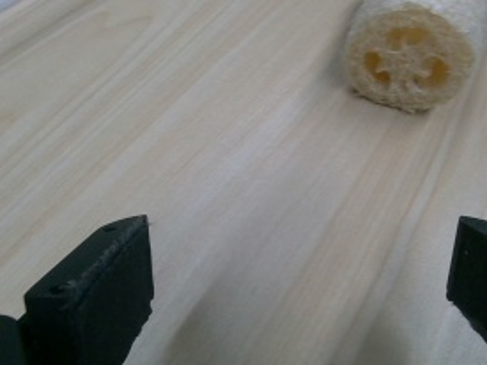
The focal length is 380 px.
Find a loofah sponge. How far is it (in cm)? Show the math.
Location: (415, 39)
Edge pixels: (344, 55), (475, 55)
Size in pixels = 475 - 344 = 131 px
Actual size ~ 4.6 cm
Depth = focal length * actual size / size in pixels = 380 * 4.6 / 131 = 13.3 cm
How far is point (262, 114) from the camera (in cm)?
16.1
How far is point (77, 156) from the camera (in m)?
0.148
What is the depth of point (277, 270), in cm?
12.7
